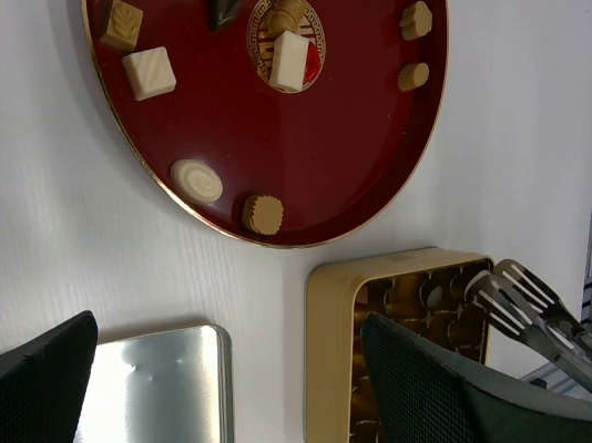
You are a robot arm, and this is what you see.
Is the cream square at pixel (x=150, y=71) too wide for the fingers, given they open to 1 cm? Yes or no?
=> yes
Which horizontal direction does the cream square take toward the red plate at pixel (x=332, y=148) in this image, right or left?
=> right
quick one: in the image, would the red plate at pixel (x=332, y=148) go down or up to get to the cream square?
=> up
